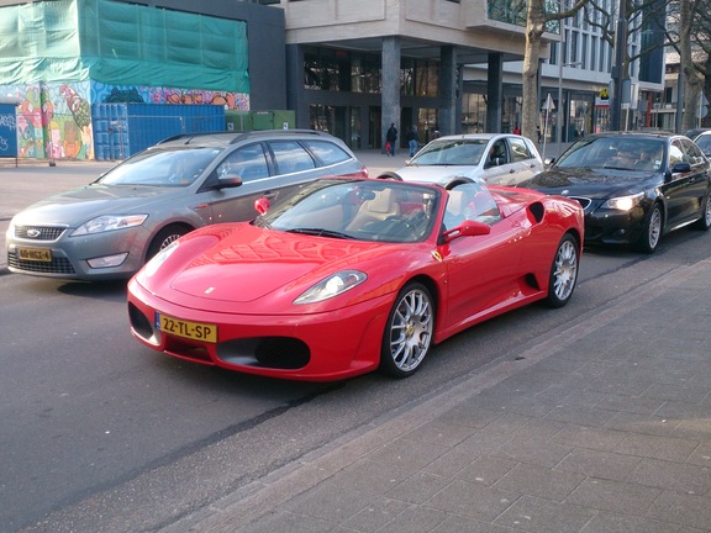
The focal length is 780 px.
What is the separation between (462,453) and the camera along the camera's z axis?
398 cm

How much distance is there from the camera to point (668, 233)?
1227 cm

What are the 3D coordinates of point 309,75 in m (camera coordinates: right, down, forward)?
(-2.56, -10.57, 43.02)

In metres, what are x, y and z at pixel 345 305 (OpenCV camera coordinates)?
(-0.07, 0.24, 4.87)

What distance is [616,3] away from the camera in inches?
1710

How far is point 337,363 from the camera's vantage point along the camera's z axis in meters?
4.87

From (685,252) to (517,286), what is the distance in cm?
540

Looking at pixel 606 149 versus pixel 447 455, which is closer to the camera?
pixel 447 455

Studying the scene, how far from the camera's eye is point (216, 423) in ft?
15.0

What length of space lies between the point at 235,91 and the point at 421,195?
34.0 meters

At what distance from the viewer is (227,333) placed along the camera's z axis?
4.78 meters

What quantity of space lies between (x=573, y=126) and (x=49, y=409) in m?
64.9

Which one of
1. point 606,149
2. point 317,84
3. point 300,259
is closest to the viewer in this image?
point 300,259

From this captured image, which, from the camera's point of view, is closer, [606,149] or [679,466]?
[679,466]

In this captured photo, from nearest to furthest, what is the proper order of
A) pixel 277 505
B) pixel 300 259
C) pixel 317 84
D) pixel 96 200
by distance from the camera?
1. pixel 277 505
2. pixel 300 259
3. pixel 96 200
4. pixel 317 84

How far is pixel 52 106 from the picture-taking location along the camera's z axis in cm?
3316

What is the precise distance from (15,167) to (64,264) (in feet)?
71.3

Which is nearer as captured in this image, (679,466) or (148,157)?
(679,466)

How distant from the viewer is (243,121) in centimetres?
3616

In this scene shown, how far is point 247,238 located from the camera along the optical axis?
5938mm

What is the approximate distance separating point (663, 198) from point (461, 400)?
730 cm

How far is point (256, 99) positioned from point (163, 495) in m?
37.7

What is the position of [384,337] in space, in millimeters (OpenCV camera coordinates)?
(192, 469, 5130)
